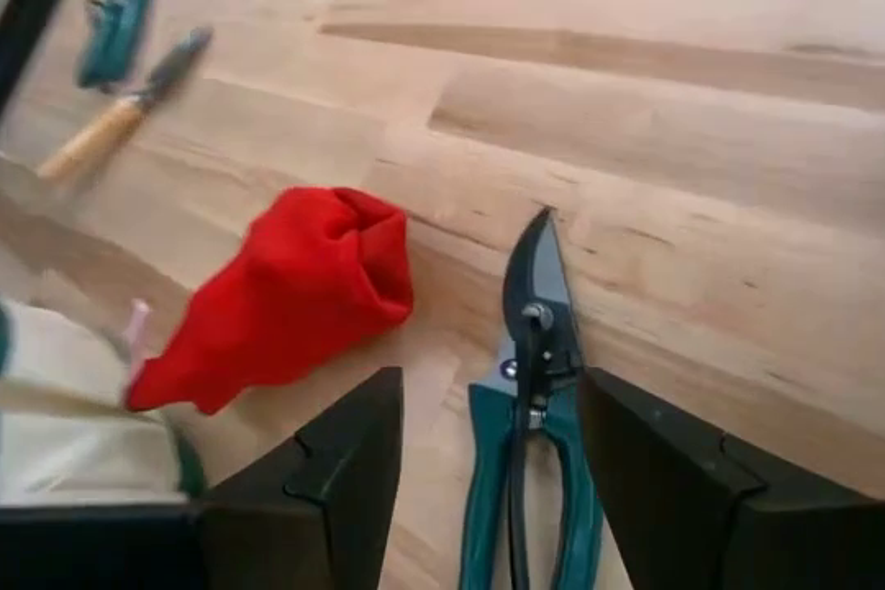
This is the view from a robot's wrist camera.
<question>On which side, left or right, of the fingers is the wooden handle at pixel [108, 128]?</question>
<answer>left</answer>
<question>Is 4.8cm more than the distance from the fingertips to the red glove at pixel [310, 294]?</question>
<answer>no</answer>
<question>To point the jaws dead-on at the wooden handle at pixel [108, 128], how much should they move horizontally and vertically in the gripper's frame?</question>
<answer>10.6in left, 1.4in up</answer>
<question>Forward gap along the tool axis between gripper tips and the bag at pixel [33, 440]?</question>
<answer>roughly 3.9in</answer>
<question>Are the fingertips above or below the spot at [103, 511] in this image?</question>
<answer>above</answer>
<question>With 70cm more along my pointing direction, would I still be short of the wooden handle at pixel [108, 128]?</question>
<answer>no</answer>
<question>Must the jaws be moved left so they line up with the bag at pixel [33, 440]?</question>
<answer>yes</answer>
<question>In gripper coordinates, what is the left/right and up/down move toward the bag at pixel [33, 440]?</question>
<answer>7.7in left, 3.4in down</answer>
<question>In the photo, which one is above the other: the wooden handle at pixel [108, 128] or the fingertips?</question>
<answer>the wooden handle at pixel [108, 128]</answer>
